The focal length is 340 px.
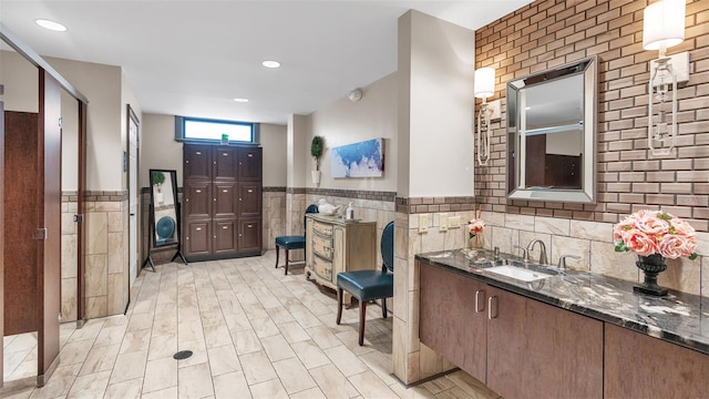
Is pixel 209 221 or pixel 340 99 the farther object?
pixel 209 221

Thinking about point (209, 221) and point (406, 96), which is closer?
point (406, 96)

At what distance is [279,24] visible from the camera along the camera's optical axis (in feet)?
8.43

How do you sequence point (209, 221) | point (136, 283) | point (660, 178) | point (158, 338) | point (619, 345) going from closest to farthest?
1. point (619, 345)
2. point (660, 178)
3. point (158, 338)
4. point (136, 283)
5. point (209, 221)

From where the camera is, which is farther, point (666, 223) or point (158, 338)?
point (158, 338)

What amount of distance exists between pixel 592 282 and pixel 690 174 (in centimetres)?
64

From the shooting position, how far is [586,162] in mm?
1905

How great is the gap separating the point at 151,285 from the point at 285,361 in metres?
2.84

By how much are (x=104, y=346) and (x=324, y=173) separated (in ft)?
11.2

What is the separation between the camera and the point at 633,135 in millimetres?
1729

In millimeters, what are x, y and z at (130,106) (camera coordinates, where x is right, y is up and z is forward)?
(-2589, 1068, 3967)

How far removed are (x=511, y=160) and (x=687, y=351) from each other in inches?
56.6

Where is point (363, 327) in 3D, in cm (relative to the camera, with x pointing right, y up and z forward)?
(8, -106, 286)

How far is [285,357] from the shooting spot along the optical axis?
106 inches

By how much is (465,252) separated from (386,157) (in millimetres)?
1654

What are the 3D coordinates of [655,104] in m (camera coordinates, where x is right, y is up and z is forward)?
(1.43, 0.45, 1.64)

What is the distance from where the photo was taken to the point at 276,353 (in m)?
2.76

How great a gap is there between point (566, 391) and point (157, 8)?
10.5ft

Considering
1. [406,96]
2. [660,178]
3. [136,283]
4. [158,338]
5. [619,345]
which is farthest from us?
[136,283]

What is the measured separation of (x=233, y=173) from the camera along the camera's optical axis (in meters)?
6.02

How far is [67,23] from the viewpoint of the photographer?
258 centimetres

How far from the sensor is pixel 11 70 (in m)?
3.07

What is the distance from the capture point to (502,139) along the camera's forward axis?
2436 mm
